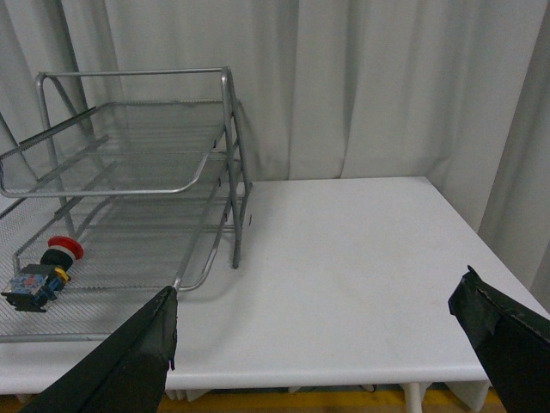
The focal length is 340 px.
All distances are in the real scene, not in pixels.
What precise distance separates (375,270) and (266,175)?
0.34 meters

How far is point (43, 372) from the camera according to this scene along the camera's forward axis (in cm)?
37.4

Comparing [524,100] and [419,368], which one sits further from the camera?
[524,100]

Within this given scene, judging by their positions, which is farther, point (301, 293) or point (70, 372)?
point (301, 293)

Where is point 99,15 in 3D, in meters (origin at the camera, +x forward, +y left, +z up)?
(0.570, 0.297, 0.328)

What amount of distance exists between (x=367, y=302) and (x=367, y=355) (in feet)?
0.27

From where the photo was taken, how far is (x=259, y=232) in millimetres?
593

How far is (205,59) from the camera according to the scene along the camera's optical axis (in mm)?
608

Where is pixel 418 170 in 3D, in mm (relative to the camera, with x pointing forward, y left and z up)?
(753, -315, 88)

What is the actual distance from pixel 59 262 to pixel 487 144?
0.70m

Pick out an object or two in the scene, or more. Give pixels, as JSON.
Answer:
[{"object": "rack", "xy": [130, 184]}]

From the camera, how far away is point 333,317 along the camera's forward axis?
42.9 cm

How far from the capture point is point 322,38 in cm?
59.6

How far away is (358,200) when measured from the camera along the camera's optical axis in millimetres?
683

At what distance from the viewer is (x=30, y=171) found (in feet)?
1.42

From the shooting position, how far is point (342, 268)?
1.676ft

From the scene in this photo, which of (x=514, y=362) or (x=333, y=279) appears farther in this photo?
(x=333, y=279)

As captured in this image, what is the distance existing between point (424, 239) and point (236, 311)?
1.092 ft
